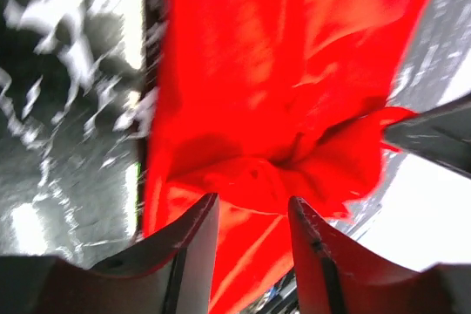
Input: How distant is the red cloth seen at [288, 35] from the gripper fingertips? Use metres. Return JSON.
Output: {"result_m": 0.087}
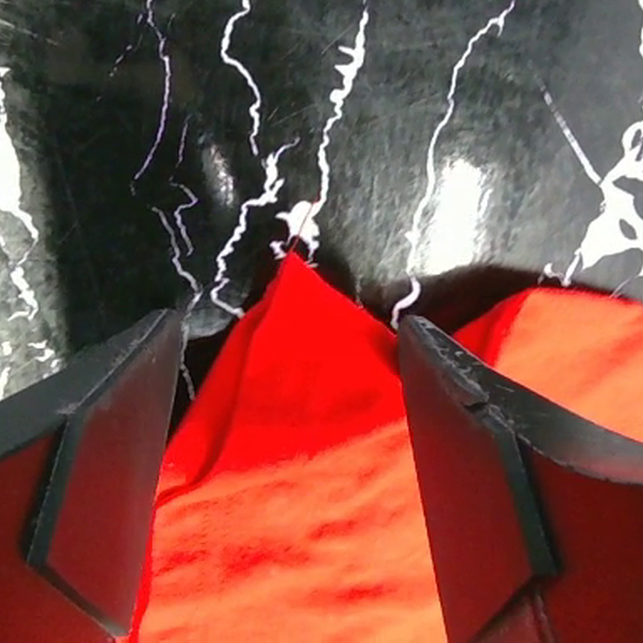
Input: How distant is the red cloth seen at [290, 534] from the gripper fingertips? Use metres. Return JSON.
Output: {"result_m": 0.068}
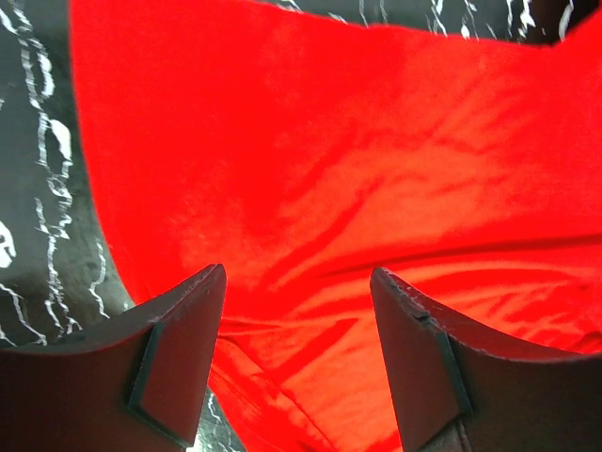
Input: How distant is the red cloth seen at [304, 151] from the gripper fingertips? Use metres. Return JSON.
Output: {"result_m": 0.160}
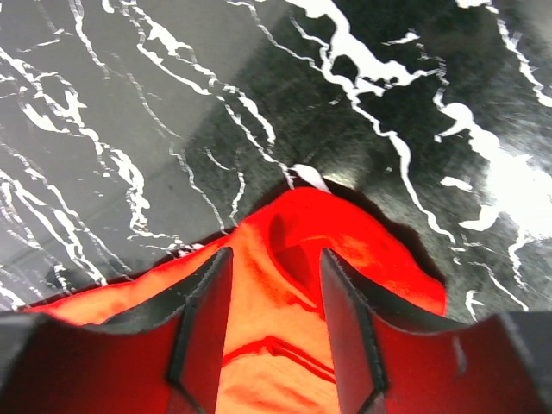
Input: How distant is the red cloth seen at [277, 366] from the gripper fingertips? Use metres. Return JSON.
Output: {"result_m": 0.131}
